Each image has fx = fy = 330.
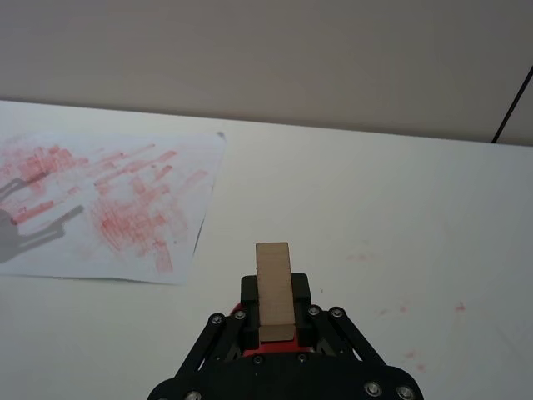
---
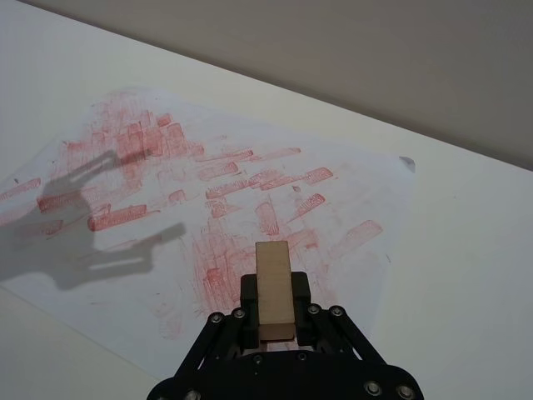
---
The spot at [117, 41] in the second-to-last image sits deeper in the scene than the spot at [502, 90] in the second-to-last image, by 5.7 centimeters.
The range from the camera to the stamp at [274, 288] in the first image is 16.0 centimeters.
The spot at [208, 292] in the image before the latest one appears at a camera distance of 27.0 centimeters.
